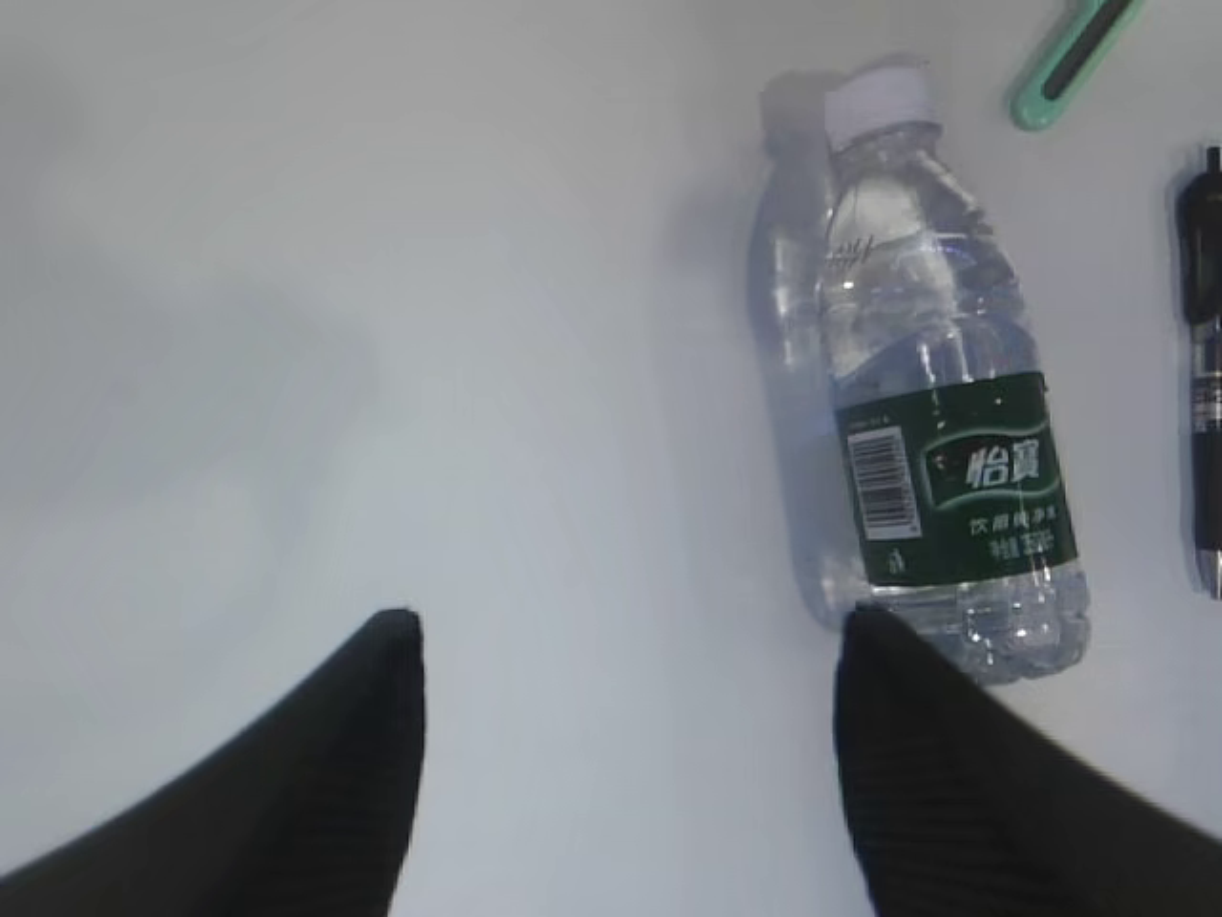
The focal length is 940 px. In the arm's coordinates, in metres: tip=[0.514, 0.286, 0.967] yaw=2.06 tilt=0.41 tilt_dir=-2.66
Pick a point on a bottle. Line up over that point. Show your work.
Bottle: at (957, 488)
Going straight down, the gripper lands at: (618, 547)
Offset right in the picture: about 0.091 m
Offset up in the picture: about 0.023 m
Picture right, in the arm's axes = (cos(yaw), sin(yaw)) = (cos(2.06), sin(2.06)) = (-0.470, 0.883)
Picture up, in the arm's axes = (-sin(yaw), cos(yaw)) = (-0.883, -0.470)
Move = offset right * picture right + offset up * picture up = 0.091 * (-0.470, 0.883) + 0.023 * (-0.883, -0.470) = (-0.063, 0.070) m
Goal = tip + move = (0.514, 0.286) + (-0.063, 0.070) = (0.451, 0.356) m
Length of the move = sqrt((-0.063)^2 + 0.070^2) = 0.094 m
Lined up before moving (within 0.02 m)? 0.094 >= 0.02, so no
